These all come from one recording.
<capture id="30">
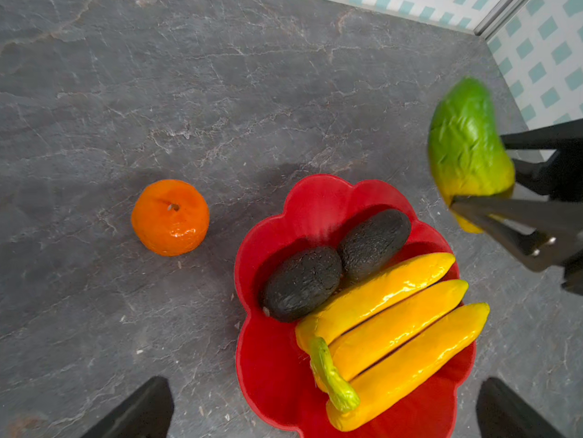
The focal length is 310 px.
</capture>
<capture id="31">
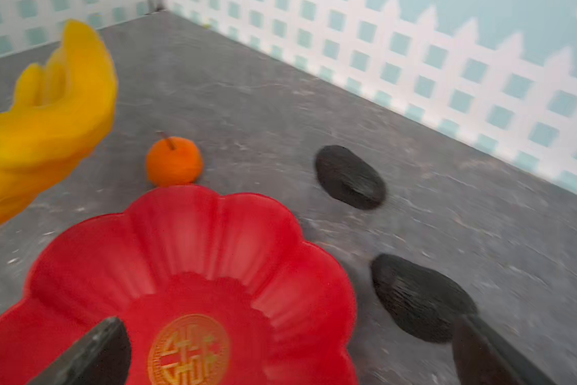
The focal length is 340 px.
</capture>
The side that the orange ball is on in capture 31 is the left.
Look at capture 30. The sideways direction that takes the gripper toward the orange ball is left.
